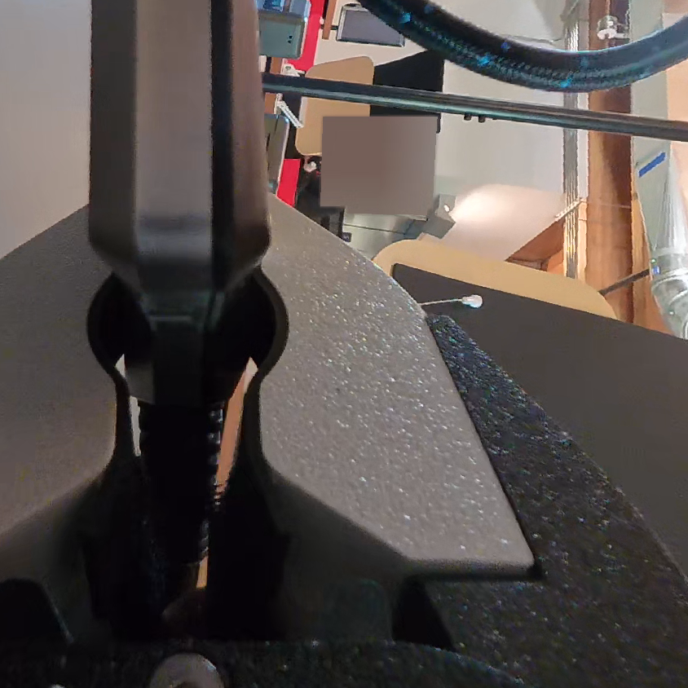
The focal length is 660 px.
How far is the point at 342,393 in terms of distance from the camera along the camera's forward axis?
3.39 inches

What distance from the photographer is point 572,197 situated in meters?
5.294

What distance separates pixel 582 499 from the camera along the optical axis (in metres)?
0.081

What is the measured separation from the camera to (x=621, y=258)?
539.0 cm

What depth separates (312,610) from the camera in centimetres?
8.1

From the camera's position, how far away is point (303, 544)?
0.243 feet

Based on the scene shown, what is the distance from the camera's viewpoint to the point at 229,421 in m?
0.355

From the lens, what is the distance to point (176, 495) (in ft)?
0.324

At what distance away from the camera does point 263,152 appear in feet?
0.215

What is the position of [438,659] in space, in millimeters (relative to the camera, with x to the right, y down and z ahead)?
(6, 24, 60)
